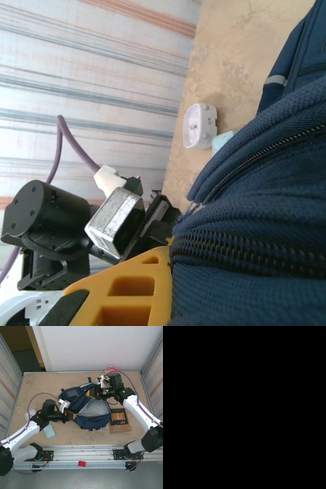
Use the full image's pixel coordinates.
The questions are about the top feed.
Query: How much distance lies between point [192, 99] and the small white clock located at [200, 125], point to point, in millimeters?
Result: 155 millimeters
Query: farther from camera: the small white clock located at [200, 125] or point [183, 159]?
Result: point [183, 159]
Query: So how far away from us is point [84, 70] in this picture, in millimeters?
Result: 659 millimeters
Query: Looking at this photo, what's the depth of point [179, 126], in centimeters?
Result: 70.7 centimeters
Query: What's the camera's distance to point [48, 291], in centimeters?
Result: 33.0 centimeters
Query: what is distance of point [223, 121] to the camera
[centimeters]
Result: 53.6 centimeters
